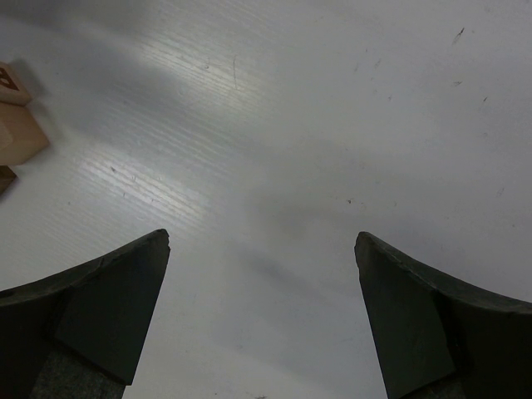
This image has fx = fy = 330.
[request] Suppose a camera move to centre the tan cube at (x=13, y=93) is too small. Which side of centre will the tan cube at (x=13, y=93) still be on, left or right? Return JSON.
[reply] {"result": "left"}
[request] If the robot kept only the left half of the image, would the tan cube at (x=13, y=93) still be visible? Return JSON.
[reply] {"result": "yes"}
